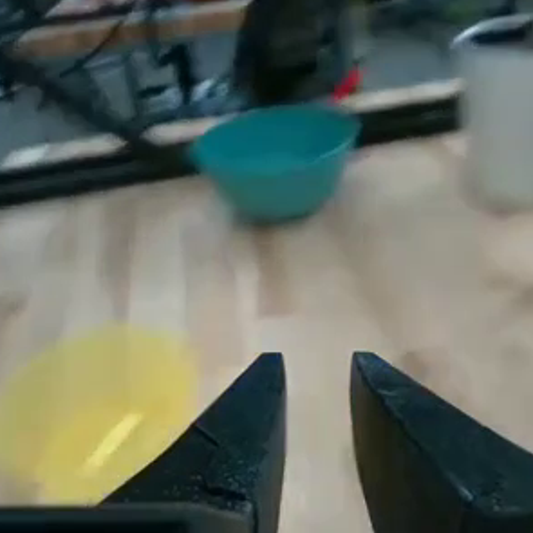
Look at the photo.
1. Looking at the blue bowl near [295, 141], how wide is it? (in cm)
12.5 cm
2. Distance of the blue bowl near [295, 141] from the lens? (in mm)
609 mm
